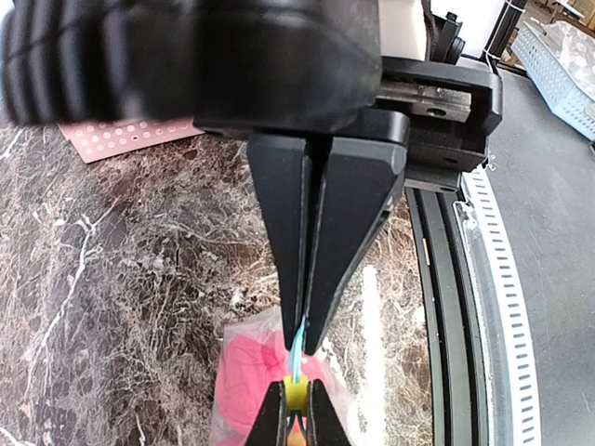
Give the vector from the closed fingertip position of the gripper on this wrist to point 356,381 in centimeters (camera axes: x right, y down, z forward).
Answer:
(5.1, 7.2, 13.9)

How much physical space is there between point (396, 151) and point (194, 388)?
0.23 meters

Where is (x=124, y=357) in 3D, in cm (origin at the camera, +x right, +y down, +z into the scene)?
(-13.9, 11.1, 22.7)

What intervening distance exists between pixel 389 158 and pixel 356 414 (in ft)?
0.71

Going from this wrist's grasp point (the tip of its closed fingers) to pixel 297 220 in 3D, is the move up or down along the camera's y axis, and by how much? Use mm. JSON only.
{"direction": "up", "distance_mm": 55}

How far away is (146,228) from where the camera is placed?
0.29 metres

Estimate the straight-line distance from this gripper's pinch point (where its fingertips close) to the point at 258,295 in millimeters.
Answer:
176

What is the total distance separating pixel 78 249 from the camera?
10.76 inches

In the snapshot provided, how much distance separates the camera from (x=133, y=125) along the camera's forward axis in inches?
12.13

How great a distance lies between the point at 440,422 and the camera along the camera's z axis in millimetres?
212

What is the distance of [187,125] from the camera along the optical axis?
339 mm

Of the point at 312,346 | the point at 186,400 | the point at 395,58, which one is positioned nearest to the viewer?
the point at 395,58

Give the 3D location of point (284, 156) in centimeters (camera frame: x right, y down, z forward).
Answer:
(-0.2, -2.0, 9.1)

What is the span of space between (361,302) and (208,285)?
133mm

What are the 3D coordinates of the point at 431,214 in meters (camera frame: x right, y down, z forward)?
(0.153, -0.011, 0.321)

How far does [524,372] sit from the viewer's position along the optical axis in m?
0.23

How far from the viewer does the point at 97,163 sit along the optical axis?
0.33 meters

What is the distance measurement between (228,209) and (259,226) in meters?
0.04

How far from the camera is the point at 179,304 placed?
0.26 m

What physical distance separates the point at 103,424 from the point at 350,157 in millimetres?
272

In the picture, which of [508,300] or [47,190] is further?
[47,190]

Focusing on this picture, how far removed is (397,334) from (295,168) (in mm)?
217

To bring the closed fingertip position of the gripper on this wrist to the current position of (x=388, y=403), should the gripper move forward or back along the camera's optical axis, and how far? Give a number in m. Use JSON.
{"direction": "forward", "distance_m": 0.130}

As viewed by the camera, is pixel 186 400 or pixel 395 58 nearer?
pixel 395 58

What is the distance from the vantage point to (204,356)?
23.5 cm

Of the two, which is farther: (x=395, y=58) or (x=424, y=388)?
(x=424, y=388)

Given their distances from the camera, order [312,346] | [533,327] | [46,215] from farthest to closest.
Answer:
[46,215] > [533,327] > [312,346]
